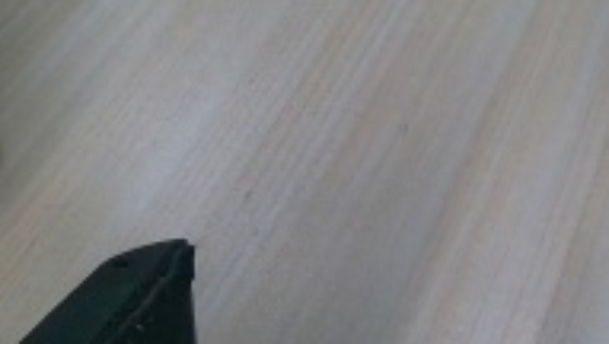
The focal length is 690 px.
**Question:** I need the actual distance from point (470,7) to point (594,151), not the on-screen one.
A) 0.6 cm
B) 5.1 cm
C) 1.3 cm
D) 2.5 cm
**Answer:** B) 5.1 cm

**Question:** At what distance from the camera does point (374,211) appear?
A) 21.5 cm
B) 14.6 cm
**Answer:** B) 14.6 cm

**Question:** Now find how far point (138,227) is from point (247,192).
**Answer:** 2.3 cm

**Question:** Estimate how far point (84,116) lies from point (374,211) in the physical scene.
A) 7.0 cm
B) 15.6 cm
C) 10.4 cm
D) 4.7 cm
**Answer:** A) 7.0 cm

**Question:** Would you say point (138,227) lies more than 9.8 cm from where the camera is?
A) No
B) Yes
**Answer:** B) Yes

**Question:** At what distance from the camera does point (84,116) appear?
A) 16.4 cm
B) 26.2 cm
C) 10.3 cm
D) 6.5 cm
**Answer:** A) 16.4 cm

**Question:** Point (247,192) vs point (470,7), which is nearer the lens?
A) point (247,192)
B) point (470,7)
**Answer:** A) point (247,192)

